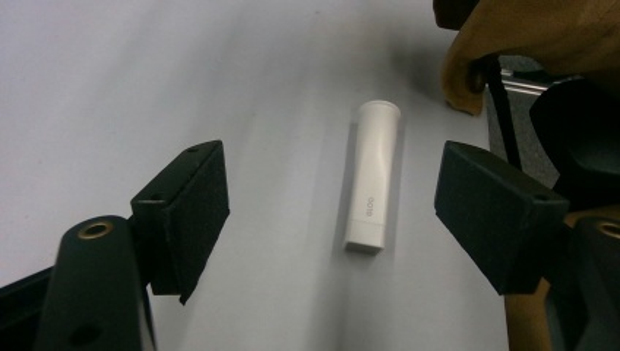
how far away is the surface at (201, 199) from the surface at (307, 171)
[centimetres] 11.9 centimetres
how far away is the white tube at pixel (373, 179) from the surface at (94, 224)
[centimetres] 13.5 centimetres
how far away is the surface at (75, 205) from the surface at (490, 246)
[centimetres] 21.5 centimetres
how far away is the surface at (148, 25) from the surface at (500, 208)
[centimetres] 29.0 centimetres
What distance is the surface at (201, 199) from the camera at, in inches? 3.4 inches
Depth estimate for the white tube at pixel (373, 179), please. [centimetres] 17.7 centimetres
